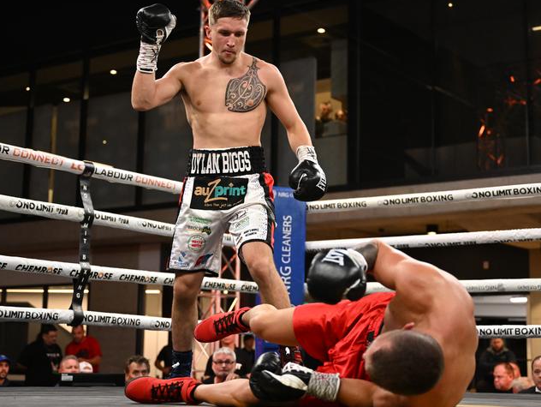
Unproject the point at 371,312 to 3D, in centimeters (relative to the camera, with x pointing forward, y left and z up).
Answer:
(221, -27, -29)

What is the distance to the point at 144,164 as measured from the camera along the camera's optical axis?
1170 cm

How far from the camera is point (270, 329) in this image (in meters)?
2.31

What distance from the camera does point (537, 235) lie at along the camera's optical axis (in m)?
3.64

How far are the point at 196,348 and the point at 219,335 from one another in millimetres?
6795

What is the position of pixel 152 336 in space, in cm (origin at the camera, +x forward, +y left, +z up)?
(1162, 166, -187)

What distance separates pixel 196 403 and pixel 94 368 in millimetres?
5803

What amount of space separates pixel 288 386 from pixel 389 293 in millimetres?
459

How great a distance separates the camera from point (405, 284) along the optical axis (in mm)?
1969

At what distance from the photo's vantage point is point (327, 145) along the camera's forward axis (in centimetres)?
1027

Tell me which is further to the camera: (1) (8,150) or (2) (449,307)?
(1) (8,150)

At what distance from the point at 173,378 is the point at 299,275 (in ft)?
4.72

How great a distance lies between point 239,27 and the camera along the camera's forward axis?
120 inches

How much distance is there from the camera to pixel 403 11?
1010cm

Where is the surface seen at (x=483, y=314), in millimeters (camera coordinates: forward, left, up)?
(11940, -3082, -1600)

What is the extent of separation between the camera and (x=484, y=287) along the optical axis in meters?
3.70

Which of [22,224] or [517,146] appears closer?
[517,146]

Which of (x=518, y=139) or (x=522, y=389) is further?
(x=518, y=139)

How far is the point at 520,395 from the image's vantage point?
12.0ft

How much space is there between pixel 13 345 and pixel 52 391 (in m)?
9.78

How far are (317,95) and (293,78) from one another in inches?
17.7

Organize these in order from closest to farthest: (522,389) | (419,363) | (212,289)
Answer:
(419,363) < (212,289) < (522,389)

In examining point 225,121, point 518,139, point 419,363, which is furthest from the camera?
point 518,139
